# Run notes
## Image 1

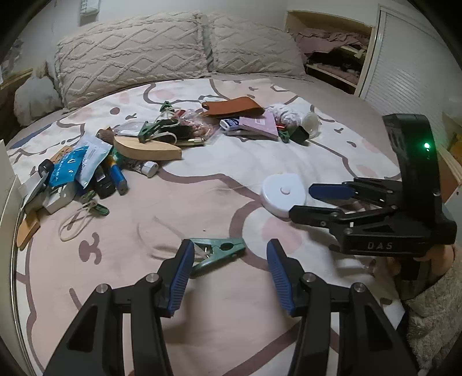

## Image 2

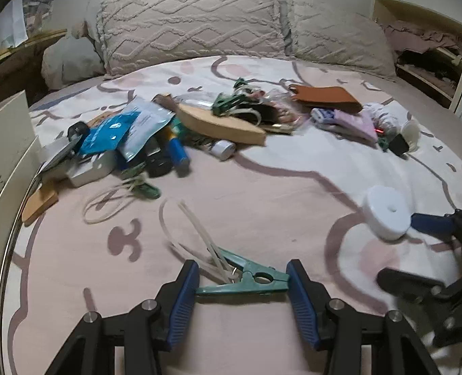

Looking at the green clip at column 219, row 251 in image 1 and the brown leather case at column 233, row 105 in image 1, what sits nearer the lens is the green clip.
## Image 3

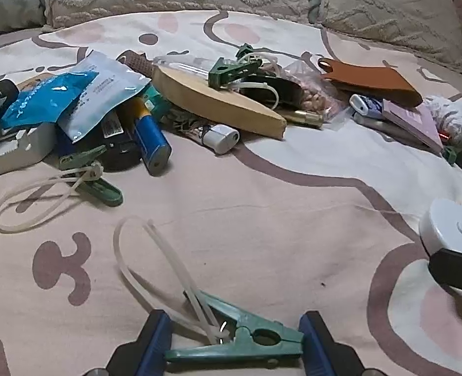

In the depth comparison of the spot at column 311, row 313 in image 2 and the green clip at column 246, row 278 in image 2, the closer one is the spot at column 311, row 313 in image 2.
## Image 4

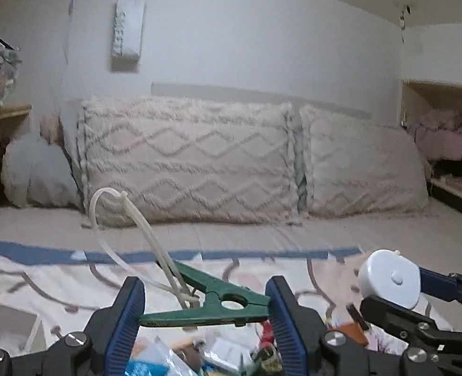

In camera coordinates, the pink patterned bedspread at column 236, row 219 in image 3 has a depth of 14.3cm.
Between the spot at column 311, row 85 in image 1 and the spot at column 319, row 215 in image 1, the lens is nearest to the spot at column 319, row 215 in image 1.
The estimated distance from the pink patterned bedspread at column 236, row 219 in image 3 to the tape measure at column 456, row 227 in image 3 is 12.9cm.
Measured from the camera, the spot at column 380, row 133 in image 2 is 24.0cm away.
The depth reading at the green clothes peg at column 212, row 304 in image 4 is 9.9cm.
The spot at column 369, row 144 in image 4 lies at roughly 101.8cm from the camera.
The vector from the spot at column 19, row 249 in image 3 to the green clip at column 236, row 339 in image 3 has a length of 10.6cm.
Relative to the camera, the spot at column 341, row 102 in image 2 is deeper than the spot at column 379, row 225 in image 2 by 10.7cm.
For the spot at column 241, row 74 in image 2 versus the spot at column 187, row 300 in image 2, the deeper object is the spot at column 241, row 74 in image 2.
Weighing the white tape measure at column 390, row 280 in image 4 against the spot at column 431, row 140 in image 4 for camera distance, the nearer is the white tape measure at column 390, row 280 in image 4.
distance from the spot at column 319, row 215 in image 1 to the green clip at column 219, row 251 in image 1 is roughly 9.1cm
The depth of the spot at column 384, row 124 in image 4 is 113.5cm.
